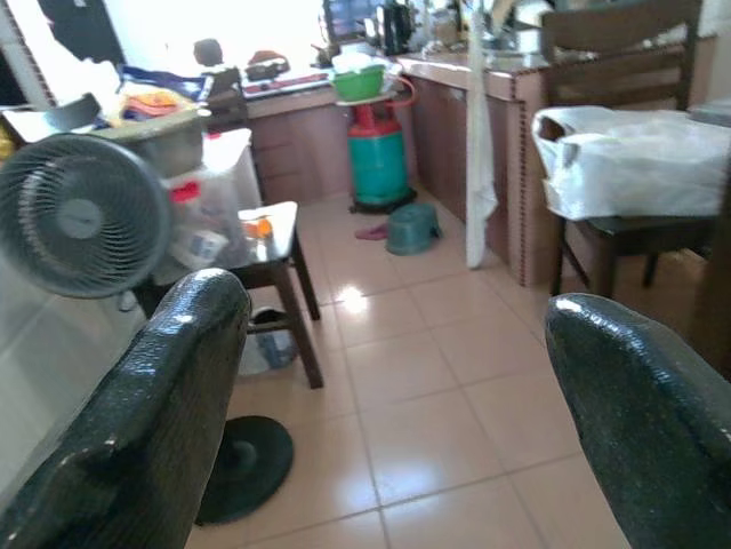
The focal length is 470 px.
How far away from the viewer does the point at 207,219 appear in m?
1.01

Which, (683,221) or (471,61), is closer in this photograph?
(683,221)

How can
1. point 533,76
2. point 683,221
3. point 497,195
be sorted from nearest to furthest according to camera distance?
point 683,221
point 533,76
point 497,195

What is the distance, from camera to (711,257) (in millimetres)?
702

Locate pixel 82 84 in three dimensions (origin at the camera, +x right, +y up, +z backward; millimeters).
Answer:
(-774, 509, -1254)

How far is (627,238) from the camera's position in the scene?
3.095ft

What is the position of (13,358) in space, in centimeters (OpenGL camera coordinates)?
(-61.9, -15.1, -80.6)

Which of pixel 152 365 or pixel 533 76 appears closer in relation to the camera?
pixel 152 365

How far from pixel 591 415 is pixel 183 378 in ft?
0.23

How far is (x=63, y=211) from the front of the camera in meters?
0.68

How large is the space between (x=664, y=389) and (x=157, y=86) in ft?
4.13

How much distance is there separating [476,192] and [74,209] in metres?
1.24

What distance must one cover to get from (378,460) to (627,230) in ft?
2.39

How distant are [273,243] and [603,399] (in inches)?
43.78

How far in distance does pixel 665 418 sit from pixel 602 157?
1.03 m

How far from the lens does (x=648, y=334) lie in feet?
0.24

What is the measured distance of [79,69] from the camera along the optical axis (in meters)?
1.27

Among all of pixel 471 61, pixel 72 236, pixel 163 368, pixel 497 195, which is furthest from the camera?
pixel 497 195

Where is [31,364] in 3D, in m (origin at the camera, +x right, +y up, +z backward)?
(-0.614, -0.169, -0.842)

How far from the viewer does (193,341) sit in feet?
0.24

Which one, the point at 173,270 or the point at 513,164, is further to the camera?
the point at 513,164

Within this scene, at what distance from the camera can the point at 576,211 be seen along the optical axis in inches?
40.25

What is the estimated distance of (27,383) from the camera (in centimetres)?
82.7
